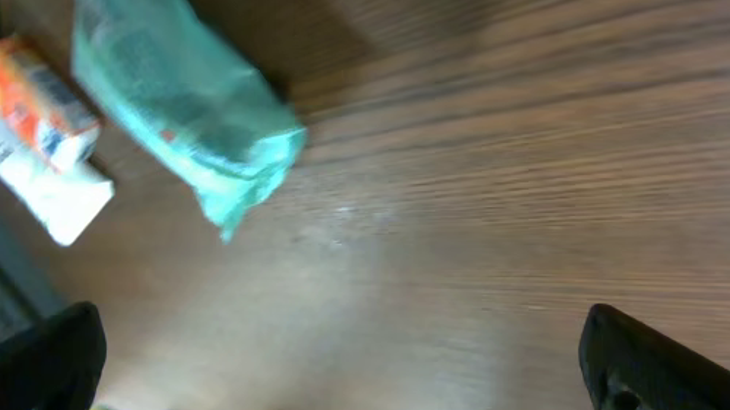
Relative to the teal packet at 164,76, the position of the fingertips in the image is lower.
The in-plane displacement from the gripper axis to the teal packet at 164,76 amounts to 0.065 meters to the left and 0.025 meters up.
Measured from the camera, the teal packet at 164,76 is 0.175 meters away.
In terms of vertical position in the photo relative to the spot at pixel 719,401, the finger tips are further up.
